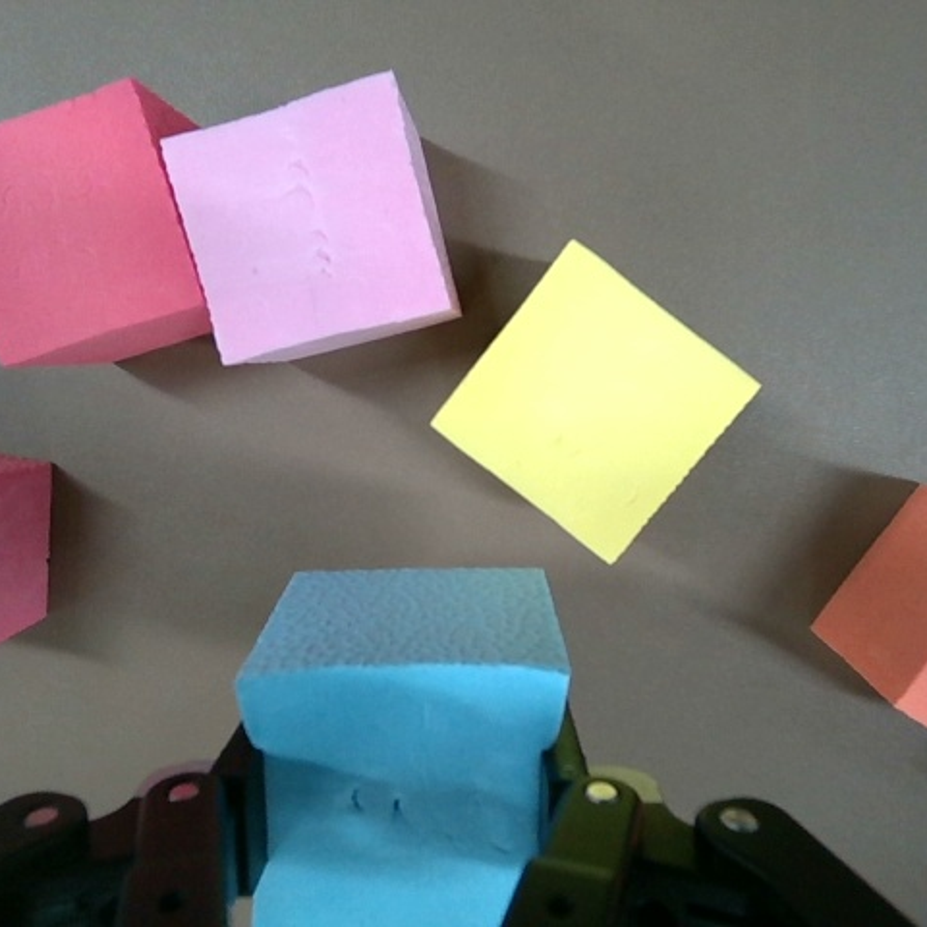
Question: If you nudge a selection box from the light blue block seen at (402, 694) to the yellow block seen at (595, 400) on this image using arrow keys, do you press left or right? Answer in JSON.
Answer: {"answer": "right"}

Question: Stretching a string straight from the camera to each, which of the yellow block seen at (595, 400) or the light blue block seen at (402, 694) needs less string? Answer in JSON.
Answer: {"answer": "the light blue block"}

Question: Pulling a string tight with the yellow block seen at (595, 400) as the anchor and the light blue block seen at (402, 694) as the far end, which way does it stretch in the image, right or left? Answer in JSON.
Answer: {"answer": "left"}

Question: If a gradient fades the image to black at its top edge, which of the light blue block seen at (402, 694) or the yellow block seen at (595, 400) would be dimmed more? Answer in JSON.
Answer: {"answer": "the yellow block"}

